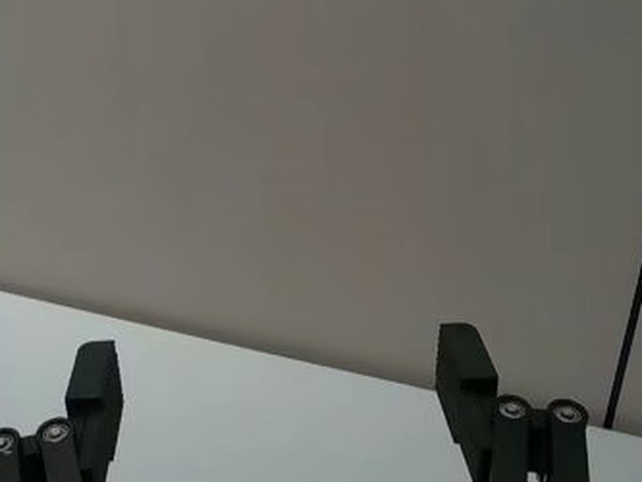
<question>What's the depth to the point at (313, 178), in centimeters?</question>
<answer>44.5 cm.</answer>
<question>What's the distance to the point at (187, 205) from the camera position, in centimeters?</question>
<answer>The depth is 47.9 cm.</answer>
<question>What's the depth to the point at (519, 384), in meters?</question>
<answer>About 0.477 m from the camera.</answer>
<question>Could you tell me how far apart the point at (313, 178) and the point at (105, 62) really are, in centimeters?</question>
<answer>The distance is about 14.5 cm.</answer>
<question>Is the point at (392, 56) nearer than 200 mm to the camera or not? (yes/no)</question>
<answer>No</answer>
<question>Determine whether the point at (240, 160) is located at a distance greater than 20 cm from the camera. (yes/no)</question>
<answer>Yes</answer>
